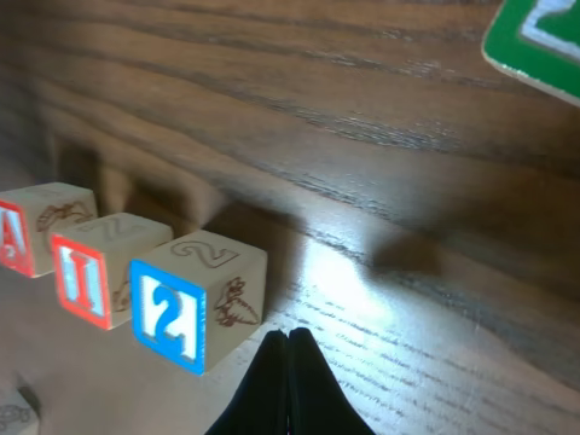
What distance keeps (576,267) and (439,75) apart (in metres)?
0.05

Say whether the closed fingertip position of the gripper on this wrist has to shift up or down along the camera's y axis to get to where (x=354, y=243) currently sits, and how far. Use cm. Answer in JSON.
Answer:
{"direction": "up", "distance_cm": 2.7}

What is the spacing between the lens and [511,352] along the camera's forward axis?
9.6 cm

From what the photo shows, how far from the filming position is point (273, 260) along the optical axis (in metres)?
0.13

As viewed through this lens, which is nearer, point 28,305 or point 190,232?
point 190,232

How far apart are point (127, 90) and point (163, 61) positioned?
22 millimetres

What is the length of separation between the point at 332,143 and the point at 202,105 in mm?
47

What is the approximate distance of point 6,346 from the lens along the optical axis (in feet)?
0.86

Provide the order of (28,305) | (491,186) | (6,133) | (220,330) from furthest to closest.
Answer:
(28,305) > (6,133) > (220,330) > (491,186)

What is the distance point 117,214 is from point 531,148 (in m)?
0.14

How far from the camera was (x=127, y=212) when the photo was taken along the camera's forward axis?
15.8 cm

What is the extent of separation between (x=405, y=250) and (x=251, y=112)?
0.193ft

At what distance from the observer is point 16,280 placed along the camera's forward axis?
9.02 inches

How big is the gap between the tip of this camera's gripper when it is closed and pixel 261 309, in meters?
0.04

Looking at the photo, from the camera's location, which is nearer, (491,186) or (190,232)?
(491,186)

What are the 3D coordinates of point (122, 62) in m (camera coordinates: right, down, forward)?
(-0.060, -0.056, 0.138)

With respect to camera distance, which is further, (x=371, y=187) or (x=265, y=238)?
(x=265, y=238)

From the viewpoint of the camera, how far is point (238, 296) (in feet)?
0.38

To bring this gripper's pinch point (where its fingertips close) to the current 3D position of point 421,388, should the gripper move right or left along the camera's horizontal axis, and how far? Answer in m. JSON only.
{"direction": "right", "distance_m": 0.039}

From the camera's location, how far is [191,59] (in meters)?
0.12

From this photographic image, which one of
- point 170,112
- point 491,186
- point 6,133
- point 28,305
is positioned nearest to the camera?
point 491,186

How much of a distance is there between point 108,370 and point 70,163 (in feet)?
0.35

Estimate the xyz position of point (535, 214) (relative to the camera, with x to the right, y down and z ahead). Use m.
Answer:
(0.054, -0.001, 0.086)

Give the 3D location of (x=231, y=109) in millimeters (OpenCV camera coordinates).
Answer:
(-18, -33, 120)

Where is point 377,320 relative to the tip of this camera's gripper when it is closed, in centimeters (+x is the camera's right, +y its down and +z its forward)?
(2.7, -0.5, 1.8)

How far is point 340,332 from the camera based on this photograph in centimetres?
12.0

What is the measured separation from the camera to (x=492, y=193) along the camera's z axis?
0.09 m
